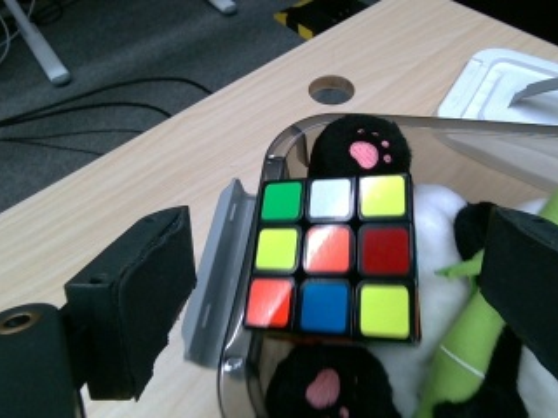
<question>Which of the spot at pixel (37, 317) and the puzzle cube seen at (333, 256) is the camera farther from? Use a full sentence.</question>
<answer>Out of the spot at pixel (37, 317) and the puzzle cube seen at (333, 256), the one further from the camera is the puzzle cube seen at (333, 256).</answer>
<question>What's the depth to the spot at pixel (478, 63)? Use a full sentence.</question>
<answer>The distance between the lens and the spot at pixel (478, 63) is 40.4 cm.</answer>
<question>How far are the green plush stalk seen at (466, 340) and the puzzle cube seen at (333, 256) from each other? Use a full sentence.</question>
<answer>The real-world distance between the green plush stalk seen at (466, 340) and the puzzle cube seen at (333, 256) is approximately 6.6 cm.</answer>
